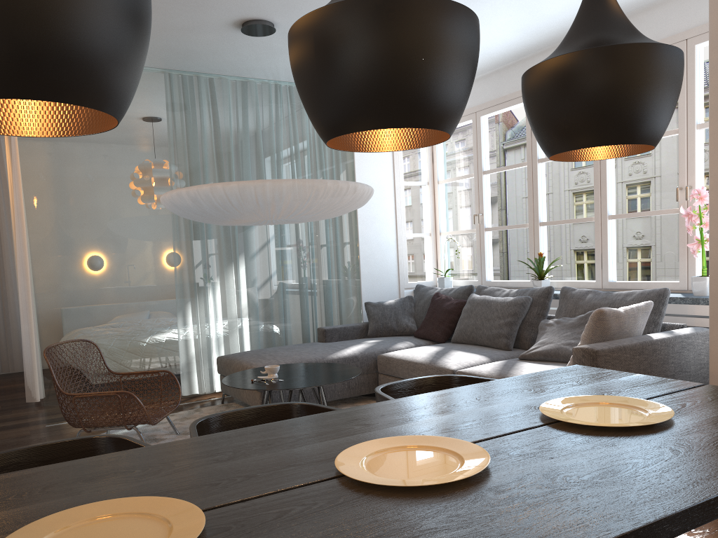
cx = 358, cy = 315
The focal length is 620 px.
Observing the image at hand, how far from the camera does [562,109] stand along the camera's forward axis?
5.19 ft

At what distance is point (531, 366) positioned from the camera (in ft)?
12.6

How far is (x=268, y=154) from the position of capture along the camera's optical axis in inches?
219

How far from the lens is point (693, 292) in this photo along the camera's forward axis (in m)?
3.97

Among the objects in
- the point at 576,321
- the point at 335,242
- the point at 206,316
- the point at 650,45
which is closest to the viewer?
the point at 650,45

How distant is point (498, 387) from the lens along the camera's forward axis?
219cm

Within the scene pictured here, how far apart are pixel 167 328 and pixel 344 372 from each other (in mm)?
2080

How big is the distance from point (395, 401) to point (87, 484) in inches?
39.2

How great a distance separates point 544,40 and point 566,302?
7.08ft

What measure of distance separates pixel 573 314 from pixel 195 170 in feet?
10.7

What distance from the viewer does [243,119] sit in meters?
5.42

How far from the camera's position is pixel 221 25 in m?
4.23

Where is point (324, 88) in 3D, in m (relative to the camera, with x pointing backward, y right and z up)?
(-1.23, -0.07, 0.45)

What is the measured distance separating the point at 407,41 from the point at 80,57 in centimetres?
57

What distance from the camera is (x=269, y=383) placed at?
11.7 feet

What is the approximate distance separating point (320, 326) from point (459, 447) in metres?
4.46

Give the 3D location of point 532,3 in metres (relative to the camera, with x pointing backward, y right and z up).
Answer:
(-4.13, 1.16, 2.08)

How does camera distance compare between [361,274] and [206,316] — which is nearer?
[206,316]

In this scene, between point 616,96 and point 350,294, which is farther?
point 350,294

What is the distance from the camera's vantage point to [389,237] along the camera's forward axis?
6.25 meters

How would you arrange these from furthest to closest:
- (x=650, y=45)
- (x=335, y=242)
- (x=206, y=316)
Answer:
1. (x=335, y=242)
2. (x=206, y=316)
3. (x=650, y=45)

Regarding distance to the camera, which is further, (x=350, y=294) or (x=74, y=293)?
(x=350, y=294)

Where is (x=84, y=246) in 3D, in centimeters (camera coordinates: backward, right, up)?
(-484, -214, 54)
